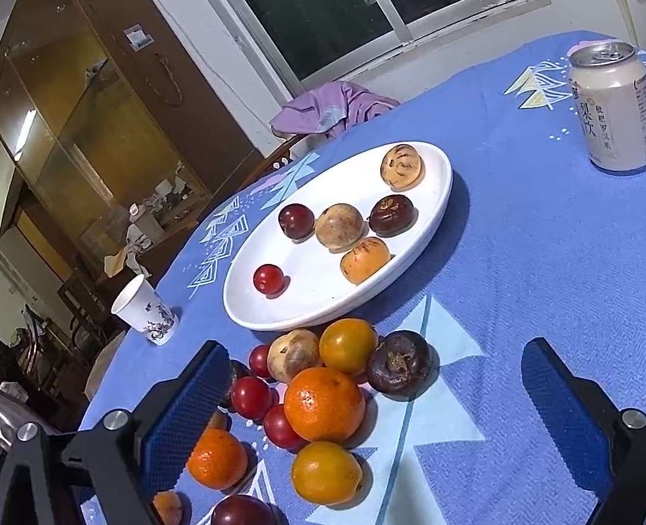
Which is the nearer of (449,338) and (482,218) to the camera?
(449,338)

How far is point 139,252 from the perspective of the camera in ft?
4.832

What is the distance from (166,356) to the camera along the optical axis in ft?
1.460

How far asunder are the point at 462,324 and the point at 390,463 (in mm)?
97

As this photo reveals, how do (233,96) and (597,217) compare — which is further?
(233,96)

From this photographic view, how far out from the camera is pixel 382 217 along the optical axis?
310 mm

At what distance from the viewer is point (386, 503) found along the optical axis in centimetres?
16.0

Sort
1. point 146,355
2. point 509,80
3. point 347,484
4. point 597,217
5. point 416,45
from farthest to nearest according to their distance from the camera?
point 416,45 > point 146,355 > point 509,80 > point 597,217 > point 347,484

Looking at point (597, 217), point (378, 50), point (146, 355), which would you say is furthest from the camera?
point (378, 50)

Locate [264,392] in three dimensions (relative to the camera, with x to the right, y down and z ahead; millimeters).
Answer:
(-46, 96, 258)

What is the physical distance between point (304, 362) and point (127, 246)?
5.147ft

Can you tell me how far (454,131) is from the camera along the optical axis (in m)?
0.408

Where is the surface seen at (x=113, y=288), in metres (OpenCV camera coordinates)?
(-1.104, 0.149, 1.681)

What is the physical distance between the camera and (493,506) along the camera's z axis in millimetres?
126

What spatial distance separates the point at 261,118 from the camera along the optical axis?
1.533 meters

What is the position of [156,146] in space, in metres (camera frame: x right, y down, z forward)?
(-0.682, -0.444, 1.306)

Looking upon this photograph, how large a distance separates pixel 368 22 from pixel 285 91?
47.9cm

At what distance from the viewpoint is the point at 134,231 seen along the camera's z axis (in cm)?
145.0

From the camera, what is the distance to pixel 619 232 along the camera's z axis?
0.177 metres

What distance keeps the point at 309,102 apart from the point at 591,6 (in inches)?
44.82

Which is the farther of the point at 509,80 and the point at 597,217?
the point at 509,80

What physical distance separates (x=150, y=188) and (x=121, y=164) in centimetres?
18.3

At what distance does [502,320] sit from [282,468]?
17.3 centimetres
